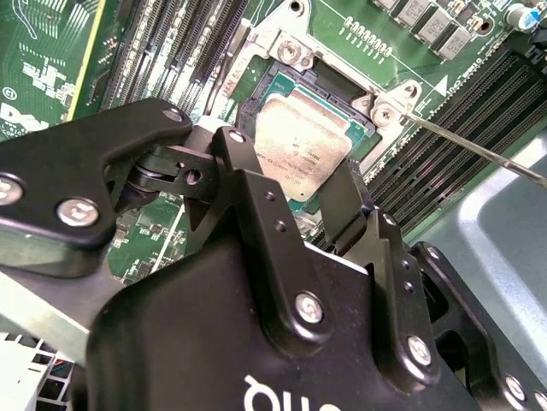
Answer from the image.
Operator: Would pixel <107, 183> be more than 0.05 metres from the camera in this shot? Return JSON.
Robot: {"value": true}
Operator: Please compute the straight-line distance between pixel <193, 368> and pixel <544, 214>. [metres] A rough figure will do. Return JSON.
Robot: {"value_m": 0.15}
Operator: Please compute the straight-line distance between pixel <107, 183> and pixel <320, 107>. [metres] A rough figure will do. Return JSON.
Robot: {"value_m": 0.09}
Operator: Pixel <445, 150> nearer to the lens than pixel <193, 368>? Return JSON.
Robot: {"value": false}
Operator: i need the depth for pixel <513, 276>
[metres] A rough figure will do. Return JSON.
Robot: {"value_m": 0.14}
Operator: So how far away from us is pixel <544, 214> in this picture, in metres? A rough figure will do. Return JSON.
Robot: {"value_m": 0.14}
